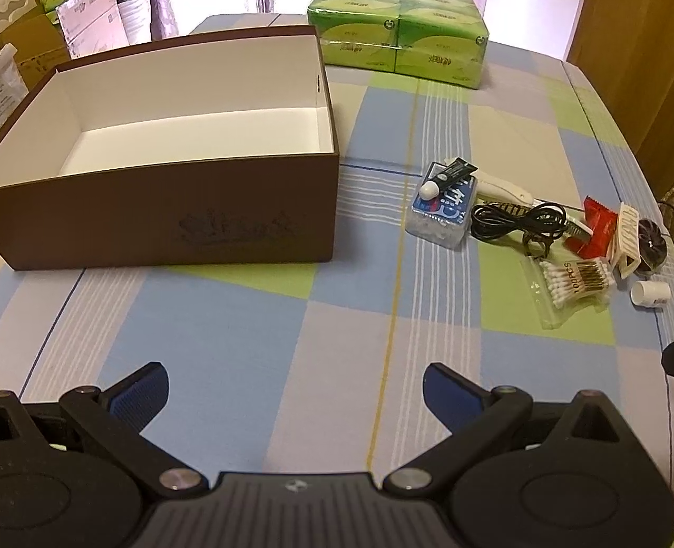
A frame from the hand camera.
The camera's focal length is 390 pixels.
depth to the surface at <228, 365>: 28.5 cm
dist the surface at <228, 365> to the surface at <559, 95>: 66.4 cm
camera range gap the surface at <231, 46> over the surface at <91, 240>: 9.6 cm
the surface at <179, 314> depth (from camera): 30.6 cm
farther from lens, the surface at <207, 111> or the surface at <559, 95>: The surface at <559, 95>
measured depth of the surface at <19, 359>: 26.6 cm
